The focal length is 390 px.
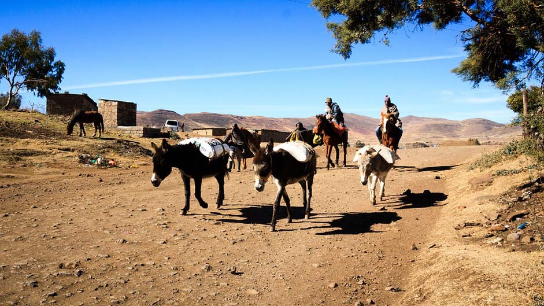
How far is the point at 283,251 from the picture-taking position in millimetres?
7105

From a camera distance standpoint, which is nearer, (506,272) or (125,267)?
(506,272)

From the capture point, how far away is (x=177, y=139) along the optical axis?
31516 mm

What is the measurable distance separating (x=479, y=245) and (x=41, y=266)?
6876mm

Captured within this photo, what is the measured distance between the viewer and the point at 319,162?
842 inches

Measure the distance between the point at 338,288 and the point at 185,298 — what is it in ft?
7.13

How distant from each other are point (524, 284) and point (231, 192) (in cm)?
896

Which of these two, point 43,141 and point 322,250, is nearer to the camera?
point 322,250

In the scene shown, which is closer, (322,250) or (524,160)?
(322,250)

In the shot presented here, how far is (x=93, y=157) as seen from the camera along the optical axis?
20.6 metres

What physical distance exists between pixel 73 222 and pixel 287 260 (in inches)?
192

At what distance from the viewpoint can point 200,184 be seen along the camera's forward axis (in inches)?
381

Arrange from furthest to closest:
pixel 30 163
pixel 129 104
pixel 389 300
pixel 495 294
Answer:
1. pixel 129 104
2. pixel 30 163
3. pixel 389 300
4. pixel 495 294

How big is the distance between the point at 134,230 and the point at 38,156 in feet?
46.4

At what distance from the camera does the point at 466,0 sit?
44.1 feet

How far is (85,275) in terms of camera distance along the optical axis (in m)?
5.63

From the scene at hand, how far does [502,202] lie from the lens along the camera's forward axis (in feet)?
26.7

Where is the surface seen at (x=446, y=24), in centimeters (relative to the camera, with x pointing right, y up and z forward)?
(740, 547, 1644)

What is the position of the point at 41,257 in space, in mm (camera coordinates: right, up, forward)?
(-3689, -1678, 6215)

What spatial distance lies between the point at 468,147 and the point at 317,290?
84.0ft

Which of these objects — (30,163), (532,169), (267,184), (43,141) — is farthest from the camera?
(43,141)

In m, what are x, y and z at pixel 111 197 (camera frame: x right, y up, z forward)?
(-4.74, -1.31, 11.42)

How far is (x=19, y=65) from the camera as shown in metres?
47.0
